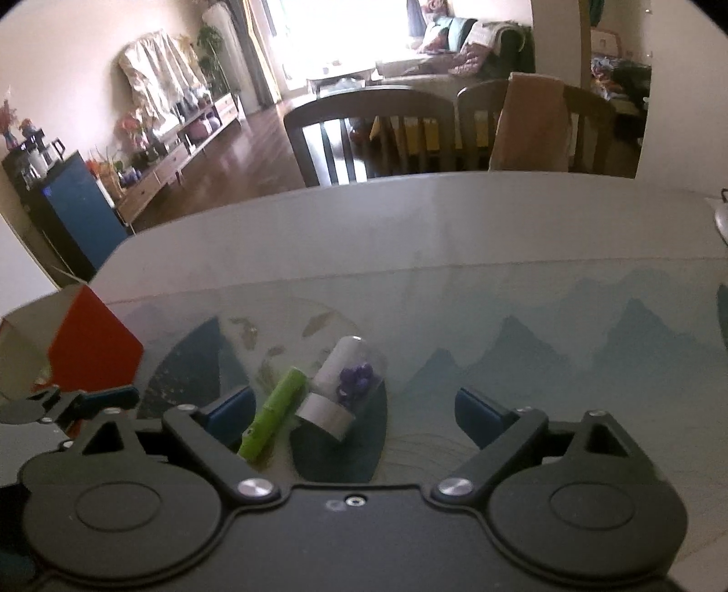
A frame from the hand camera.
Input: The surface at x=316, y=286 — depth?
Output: 33.9 cm
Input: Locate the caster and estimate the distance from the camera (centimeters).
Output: The camera can't see the caster from here.
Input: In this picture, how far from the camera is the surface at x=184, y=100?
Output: 285.0 cm
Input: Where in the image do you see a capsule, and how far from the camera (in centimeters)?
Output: x=346, y=387, 21.8 cm
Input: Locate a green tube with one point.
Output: x=273, y=419
